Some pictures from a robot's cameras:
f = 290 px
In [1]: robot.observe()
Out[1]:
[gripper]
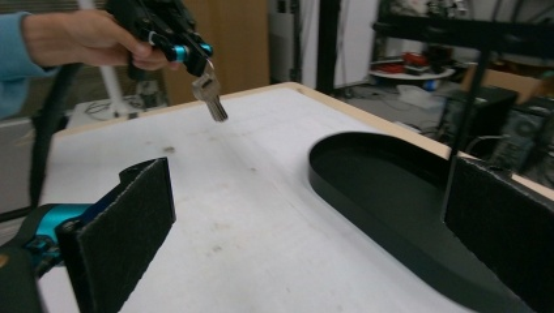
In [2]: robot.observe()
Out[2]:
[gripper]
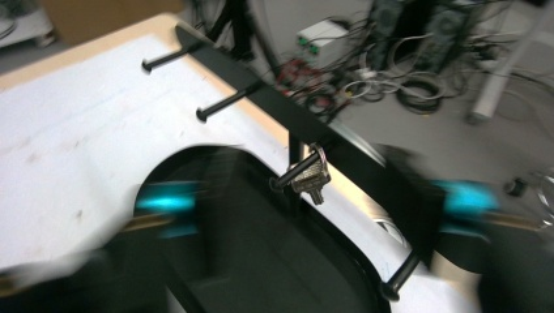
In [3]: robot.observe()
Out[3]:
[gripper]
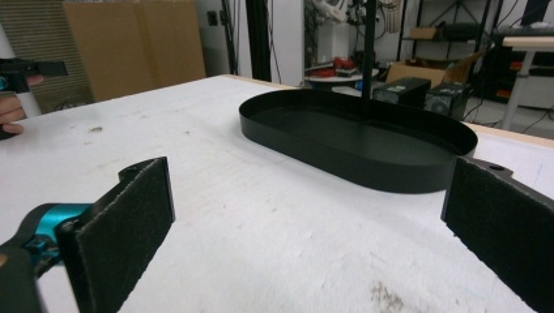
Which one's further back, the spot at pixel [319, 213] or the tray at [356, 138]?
tray at [356, 138]

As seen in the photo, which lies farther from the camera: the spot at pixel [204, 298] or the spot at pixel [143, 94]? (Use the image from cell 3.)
spot at pixel [143, 94]

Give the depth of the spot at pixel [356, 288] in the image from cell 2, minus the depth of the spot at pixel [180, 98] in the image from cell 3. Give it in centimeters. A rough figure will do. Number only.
-29

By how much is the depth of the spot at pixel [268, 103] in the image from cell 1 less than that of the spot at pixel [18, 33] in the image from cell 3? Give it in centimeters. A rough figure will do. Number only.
89

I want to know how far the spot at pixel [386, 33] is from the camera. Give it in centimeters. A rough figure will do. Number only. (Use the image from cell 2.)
135

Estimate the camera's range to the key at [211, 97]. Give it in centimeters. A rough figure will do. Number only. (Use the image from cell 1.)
29

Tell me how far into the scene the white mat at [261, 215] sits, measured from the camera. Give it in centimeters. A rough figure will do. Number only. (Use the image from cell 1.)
33

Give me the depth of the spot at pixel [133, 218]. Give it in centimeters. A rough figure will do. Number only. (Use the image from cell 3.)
7

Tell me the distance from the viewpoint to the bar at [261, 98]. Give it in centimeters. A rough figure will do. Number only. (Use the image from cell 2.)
18

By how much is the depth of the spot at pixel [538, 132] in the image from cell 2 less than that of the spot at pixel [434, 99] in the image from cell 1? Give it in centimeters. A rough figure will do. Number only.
111

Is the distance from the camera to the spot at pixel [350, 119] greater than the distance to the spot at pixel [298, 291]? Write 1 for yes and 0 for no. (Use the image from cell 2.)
1

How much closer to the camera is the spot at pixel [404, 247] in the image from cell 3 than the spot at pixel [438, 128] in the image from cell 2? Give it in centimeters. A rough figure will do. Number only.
111

